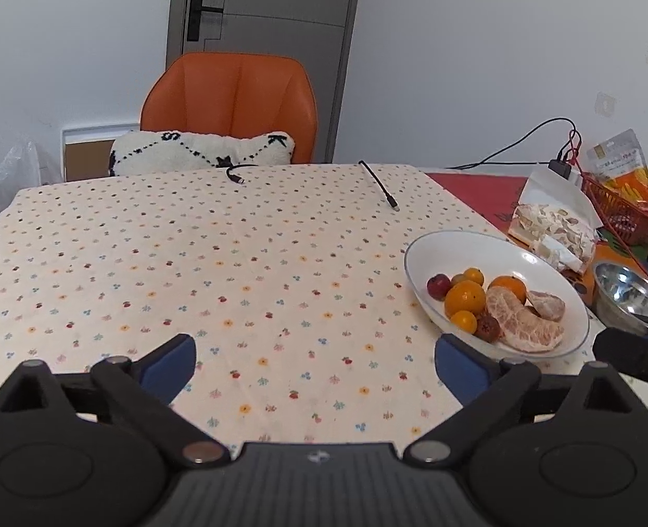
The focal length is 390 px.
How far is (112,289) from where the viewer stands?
0.323m

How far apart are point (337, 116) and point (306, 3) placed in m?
0.622

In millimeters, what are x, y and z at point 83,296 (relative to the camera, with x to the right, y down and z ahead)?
(-221, 33, 306)

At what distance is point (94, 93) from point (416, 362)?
169.9cm

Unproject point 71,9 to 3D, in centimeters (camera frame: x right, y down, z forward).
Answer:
(-105.1, -104.1, 109.1)

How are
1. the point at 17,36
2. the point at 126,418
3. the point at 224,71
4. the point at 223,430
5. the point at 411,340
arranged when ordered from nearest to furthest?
1. the point at 126,418
2. the point at 223,430
3. the point at 411,340
4. the point at 224,71
5. the point at 17,36

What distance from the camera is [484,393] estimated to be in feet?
0.265

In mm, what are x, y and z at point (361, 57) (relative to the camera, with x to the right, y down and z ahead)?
(180, -967, 1640)

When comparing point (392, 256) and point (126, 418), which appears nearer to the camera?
point (126, 418)

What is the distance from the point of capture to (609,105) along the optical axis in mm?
701

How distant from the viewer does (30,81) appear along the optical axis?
3.835 feet

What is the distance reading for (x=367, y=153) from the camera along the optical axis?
1.736 meters

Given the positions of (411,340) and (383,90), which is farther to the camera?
(383,90)

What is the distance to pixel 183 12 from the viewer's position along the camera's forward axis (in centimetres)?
131.6

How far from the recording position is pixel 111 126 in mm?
1463

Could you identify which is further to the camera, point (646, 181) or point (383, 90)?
point (383, 90)

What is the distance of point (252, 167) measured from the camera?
61.6 centimetres

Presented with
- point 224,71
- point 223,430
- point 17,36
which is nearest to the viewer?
point 223,430

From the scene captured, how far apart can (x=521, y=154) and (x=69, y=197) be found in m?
1.102

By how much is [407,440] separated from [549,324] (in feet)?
0.600

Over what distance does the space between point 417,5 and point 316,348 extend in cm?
146.2

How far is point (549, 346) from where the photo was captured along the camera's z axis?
304mm

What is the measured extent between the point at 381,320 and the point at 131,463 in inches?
12.07
